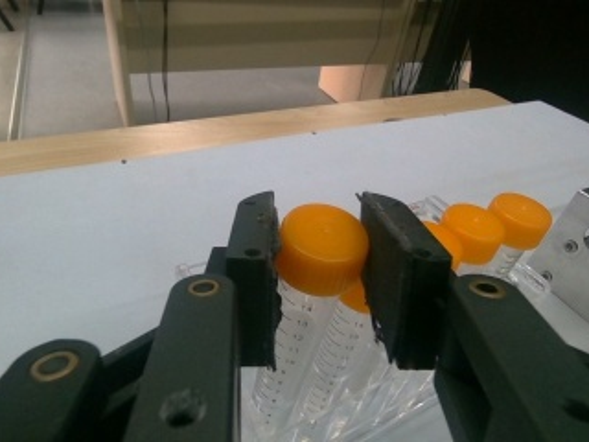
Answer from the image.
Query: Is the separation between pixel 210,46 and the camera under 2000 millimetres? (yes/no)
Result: Yes.
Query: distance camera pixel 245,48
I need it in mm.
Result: 1503 millimetres.
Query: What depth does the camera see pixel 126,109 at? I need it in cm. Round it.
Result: 153 centimetres.
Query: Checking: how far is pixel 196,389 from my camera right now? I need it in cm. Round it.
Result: 5 centimetres.
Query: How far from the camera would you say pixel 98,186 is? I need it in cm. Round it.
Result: 32 centimetres.
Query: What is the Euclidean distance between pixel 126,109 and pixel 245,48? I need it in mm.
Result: 522 millimetres.
